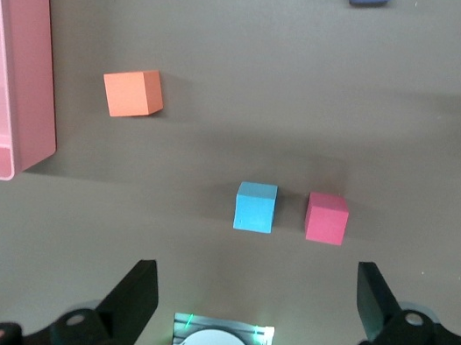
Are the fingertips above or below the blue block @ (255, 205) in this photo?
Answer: Below.
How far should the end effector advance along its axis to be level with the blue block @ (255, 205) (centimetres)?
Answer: ~36.0 cm.
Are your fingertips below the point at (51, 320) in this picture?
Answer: No.
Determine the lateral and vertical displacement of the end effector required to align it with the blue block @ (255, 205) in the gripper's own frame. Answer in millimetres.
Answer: Left by 29 mm / down by 69 mm.
